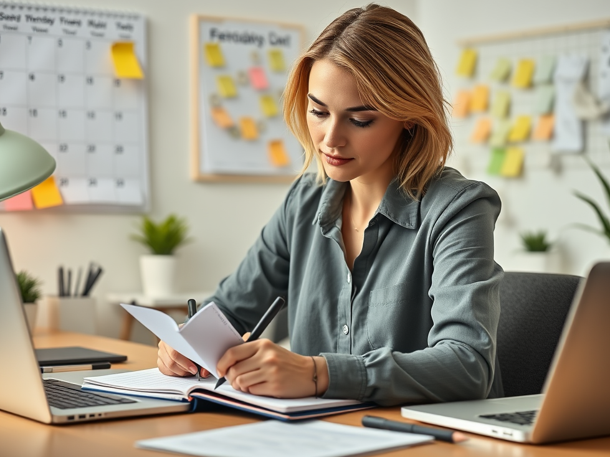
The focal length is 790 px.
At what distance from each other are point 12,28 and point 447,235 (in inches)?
71.5

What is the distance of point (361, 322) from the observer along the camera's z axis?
4.55 ft

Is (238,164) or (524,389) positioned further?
(238,164)

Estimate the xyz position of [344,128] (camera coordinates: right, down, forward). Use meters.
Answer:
(0.07, -0.17, 1.35)

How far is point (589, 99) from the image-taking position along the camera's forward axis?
2823 millimetres

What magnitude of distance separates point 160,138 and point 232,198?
0.34m

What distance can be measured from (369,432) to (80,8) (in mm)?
2140

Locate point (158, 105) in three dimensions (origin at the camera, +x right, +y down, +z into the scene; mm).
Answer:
(-510, -429, 2761)

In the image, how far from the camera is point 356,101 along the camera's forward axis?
4.37 feet

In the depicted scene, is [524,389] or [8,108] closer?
[524,389]

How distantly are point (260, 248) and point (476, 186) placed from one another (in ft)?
1.65

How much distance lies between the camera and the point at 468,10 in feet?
10.4

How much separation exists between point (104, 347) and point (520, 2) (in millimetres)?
2093

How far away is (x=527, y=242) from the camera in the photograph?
9.50 ft

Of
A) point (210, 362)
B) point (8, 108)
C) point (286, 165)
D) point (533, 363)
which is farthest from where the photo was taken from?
point (286, 165)

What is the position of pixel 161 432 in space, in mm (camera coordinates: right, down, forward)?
(-167, 237, 921)

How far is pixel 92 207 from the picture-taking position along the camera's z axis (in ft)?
8.66

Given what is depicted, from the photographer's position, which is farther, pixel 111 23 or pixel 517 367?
pixel 111 23

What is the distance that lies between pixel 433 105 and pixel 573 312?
0.67 metres

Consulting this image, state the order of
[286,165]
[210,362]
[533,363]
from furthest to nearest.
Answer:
[286,165] → [533,363] → [210,362]

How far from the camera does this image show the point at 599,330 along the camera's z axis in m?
0.81

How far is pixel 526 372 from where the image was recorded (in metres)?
1.42

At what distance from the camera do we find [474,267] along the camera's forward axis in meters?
1.19
